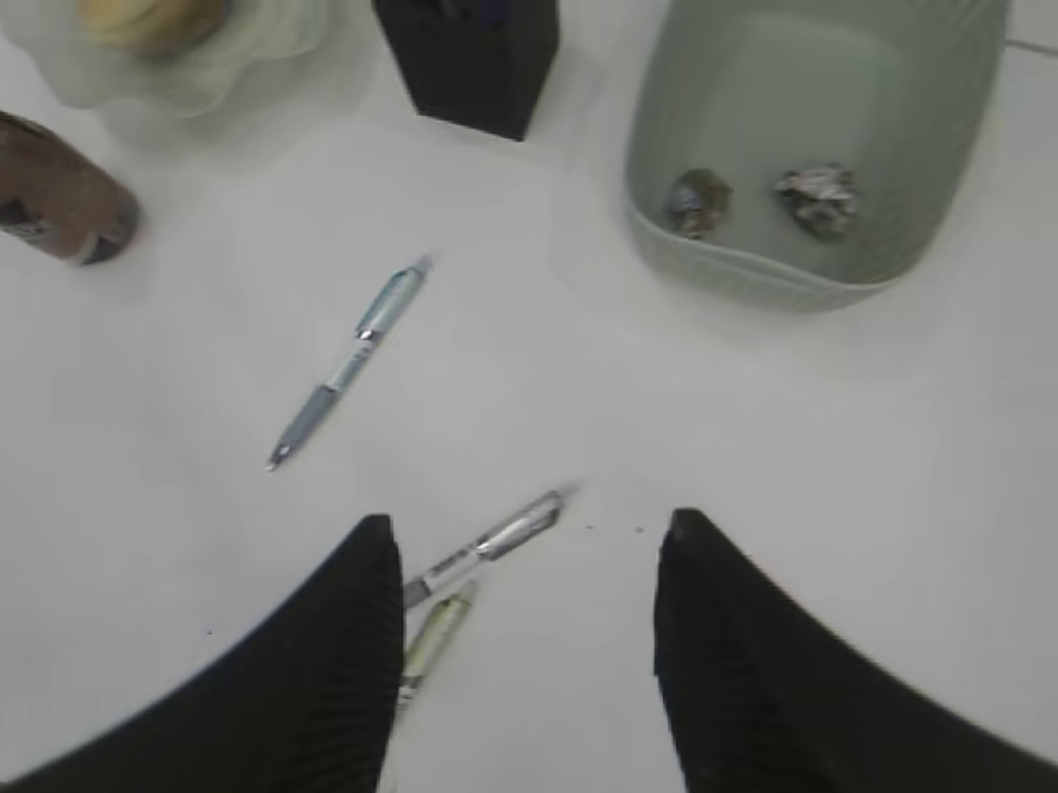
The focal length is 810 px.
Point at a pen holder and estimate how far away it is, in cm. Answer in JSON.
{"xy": [475, 58], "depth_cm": 41.8}
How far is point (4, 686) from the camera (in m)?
0.454
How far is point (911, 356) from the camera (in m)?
0.449
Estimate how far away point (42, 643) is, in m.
0.457
